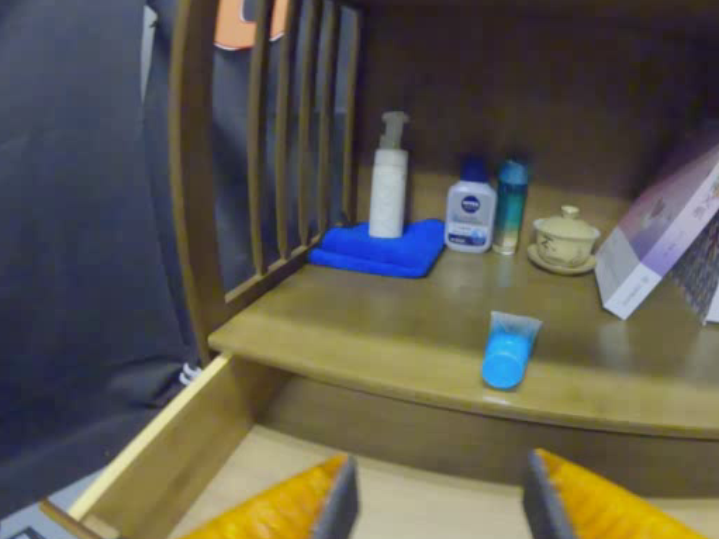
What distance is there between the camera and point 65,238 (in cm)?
93.0

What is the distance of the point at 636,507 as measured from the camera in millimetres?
87

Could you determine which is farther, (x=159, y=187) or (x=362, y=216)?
(x=159, y=187)

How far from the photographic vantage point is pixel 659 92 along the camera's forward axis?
16.71 inches

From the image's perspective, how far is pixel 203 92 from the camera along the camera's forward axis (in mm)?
305

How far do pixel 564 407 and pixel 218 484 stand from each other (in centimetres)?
29.4

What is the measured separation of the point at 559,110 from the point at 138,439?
1.919 ft

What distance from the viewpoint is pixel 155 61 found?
0.962 m

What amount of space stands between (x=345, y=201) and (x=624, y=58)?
430 mm

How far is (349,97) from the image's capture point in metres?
0.557

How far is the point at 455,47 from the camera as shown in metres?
0.508

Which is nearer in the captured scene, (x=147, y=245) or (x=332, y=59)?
(x=332, y=59)

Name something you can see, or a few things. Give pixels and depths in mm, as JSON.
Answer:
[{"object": "small white-and-blue bottle", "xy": [470, 208], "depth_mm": 536}, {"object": "blue tube", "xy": [508, 349], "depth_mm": 296}, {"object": "white pump bottle", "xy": [387, 178], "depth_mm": 560}, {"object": "wooden drawer", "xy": [177, 445], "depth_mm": 306}, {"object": "blue cloth", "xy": [382, 249], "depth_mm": 503}, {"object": "lidded cup", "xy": [566, 238], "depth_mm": 467}]

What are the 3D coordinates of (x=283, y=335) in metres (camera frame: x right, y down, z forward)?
(-0.065, 0.063, 0.375)

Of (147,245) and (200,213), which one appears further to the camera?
(147,245)

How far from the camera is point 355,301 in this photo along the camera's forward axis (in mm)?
438

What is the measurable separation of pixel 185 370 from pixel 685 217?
4.536ft

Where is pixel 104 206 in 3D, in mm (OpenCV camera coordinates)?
(-655, -183, 1001)
